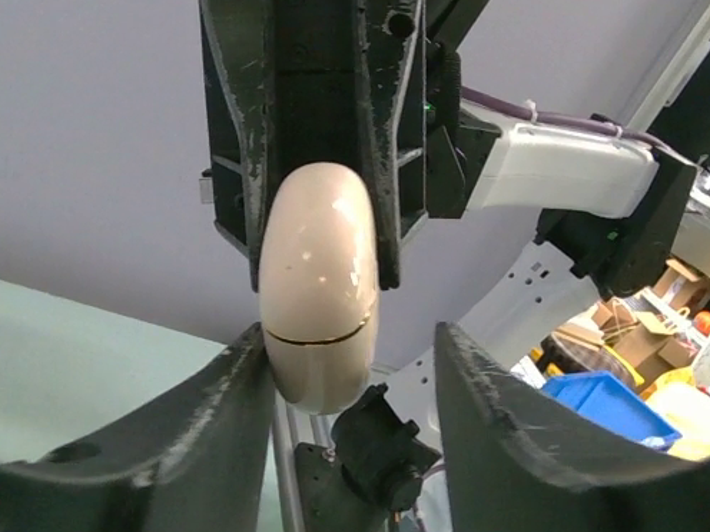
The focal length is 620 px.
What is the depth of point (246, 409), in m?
0.095
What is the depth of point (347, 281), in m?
0.116
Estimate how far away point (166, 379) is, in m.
0.653
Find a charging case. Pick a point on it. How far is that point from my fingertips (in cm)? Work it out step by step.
Where the fingertips would meet: at (357, 336), depth ≈ 14.9 cm
Charging case: at (318, 278), depth ≈ 11.5 cm
Ahead = object depth - fingertip depth = 11.5 - 14.9 = -3.4 cm
Right of the fingertips ≈ -0.7 cm
Down from the fingertips ≈ -1.5 cm
Distance = sqrt(ahead^2 + right^2 + down^2) = sqrt((-3.4)^2 + (-0.7)^2 + (-1.5)^2) = 3.8 cm
